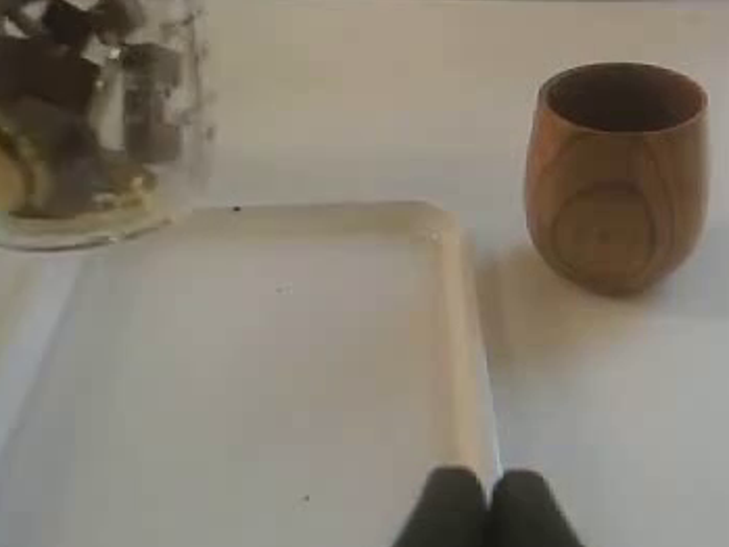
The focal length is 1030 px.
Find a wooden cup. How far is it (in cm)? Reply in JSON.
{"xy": [621, 180], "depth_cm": 41.3}
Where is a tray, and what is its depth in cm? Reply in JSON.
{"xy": [228, 431], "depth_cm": 38.1}
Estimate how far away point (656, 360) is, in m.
0.416
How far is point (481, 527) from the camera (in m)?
0.101
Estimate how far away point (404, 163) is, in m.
0.556
